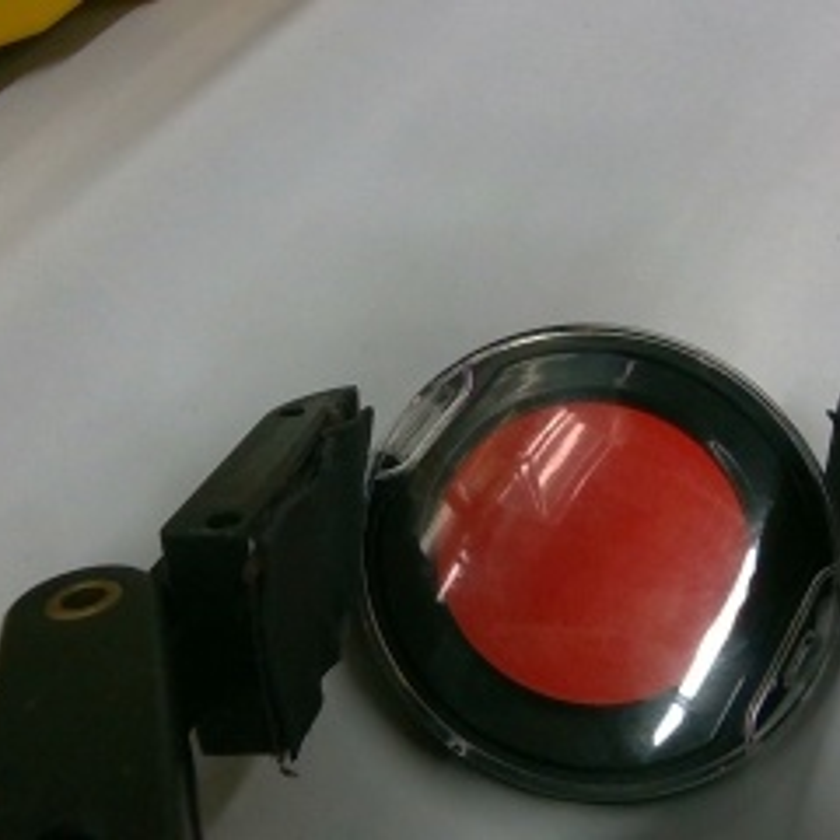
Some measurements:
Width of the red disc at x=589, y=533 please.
34mm
